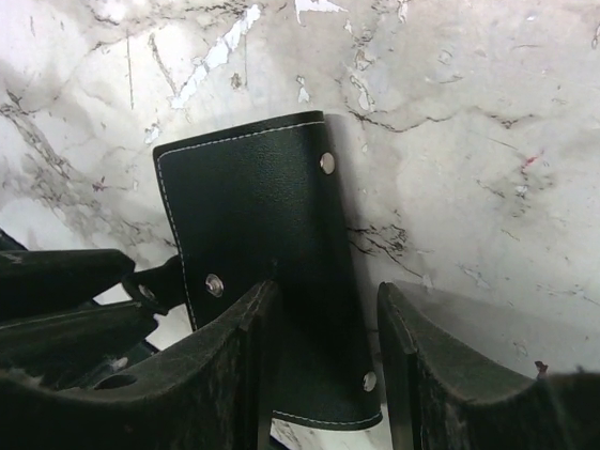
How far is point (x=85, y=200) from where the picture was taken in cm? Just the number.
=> 26.1
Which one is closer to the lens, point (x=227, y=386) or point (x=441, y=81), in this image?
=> point (x=227, y=386)
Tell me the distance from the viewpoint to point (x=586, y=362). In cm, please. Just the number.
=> 11.4
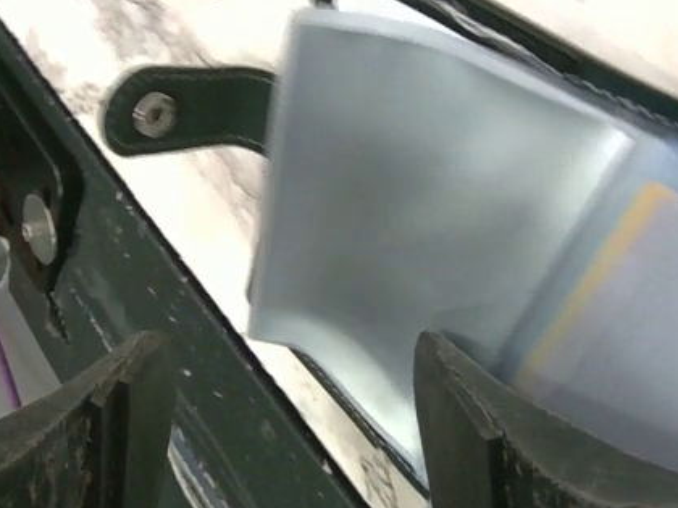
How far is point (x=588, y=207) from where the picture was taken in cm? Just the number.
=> 11.2
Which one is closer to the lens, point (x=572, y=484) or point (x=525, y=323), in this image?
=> point (x=572, y=484)
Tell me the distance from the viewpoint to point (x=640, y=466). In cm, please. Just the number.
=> 7.9
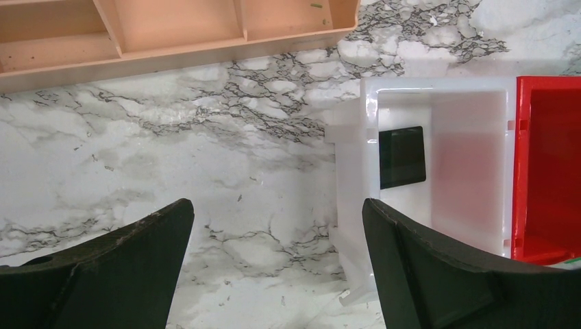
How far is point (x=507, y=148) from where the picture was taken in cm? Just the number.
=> 21.5
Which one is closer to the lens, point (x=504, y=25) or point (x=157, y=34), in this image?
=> point (x=157, y=34)
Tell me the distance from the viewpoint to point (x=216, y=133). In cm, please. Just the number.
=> 24.2
